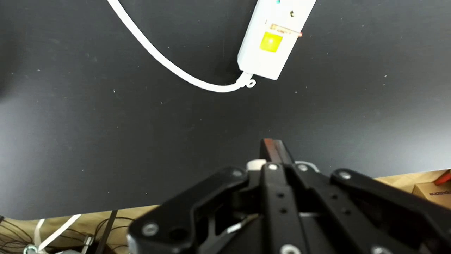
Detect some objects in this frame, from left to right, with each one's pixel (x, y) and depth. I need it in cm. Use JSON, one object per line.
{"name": "white power strip", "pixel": [275, 26], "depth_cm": 27.3}
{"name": "cardboard box", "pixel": [440, 194], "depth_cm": 154.7}

